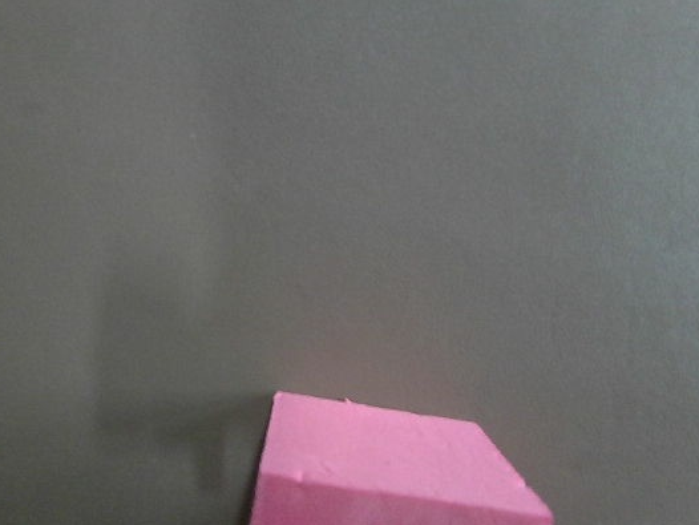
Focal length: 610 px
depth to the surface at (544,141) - 0.181 m
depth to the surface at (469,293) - 0.183 m
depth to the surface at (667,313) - 0.187 m
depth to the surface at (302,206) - 0.178 m
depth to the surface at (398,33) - 0.177 m
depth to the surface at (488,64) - 0.179 m
